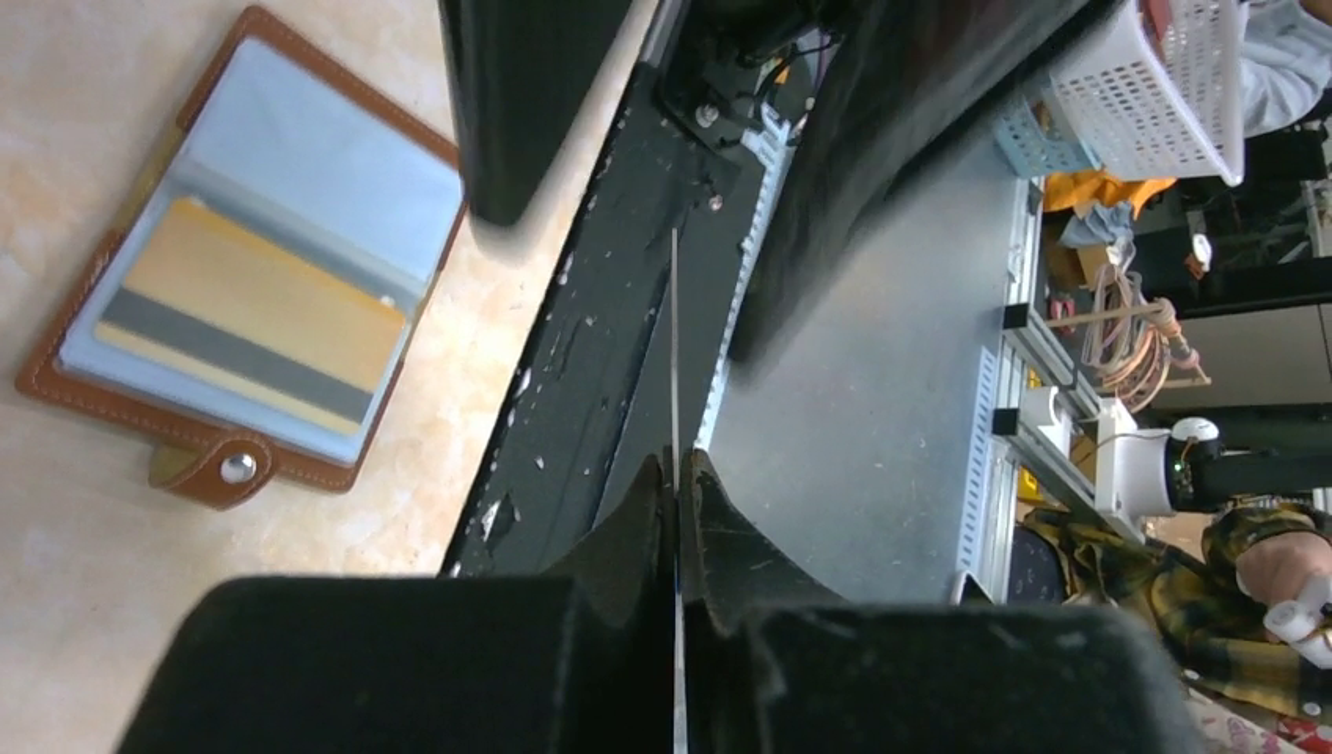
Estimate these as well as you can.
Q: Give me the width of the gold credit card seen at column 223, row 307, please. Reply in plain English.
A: I'd estimate 5.4 cm.
